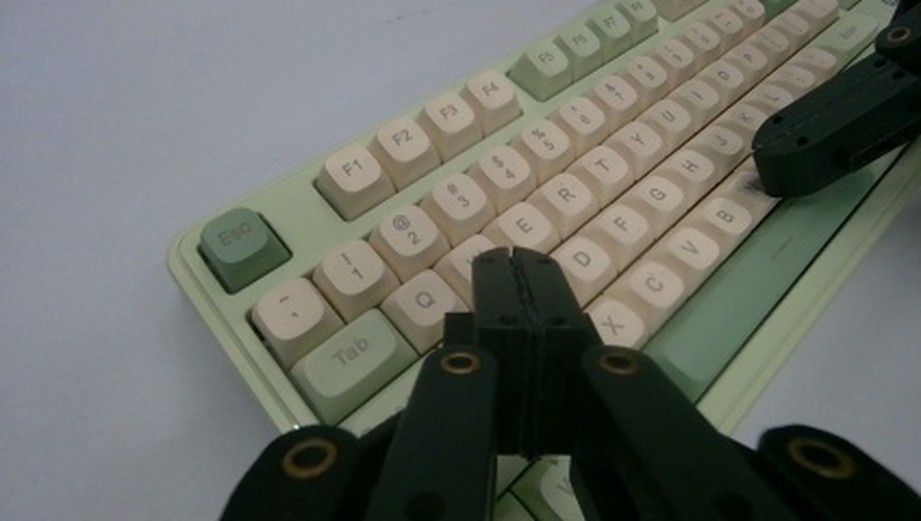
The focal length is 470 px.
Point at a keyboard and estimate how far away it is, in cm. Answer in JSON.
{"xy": [570, 157], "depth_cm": 15.7}
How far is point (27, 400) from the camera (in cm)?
13.8
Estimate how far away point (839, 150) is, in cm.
13.7
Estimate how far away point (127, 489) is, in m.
0.126
